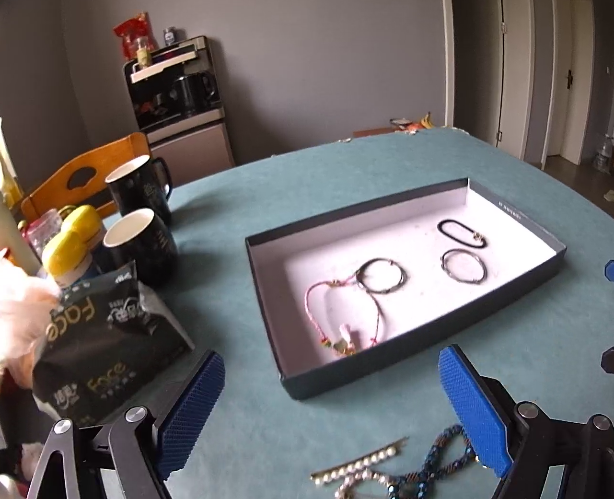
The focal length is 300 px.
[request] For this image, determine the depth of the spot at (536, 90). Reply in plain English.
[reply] Estimated at 155.3 centimetres.
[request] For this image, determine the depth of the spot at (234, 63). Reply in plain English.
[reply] Estimated at 114.7 centimetres.
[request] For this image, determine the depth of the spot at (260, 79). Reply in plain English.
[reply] Estimated at 122.3 centimetres.
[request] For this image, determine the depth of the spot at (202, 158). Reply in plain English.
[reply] Estimated at 102.5 centimetres.
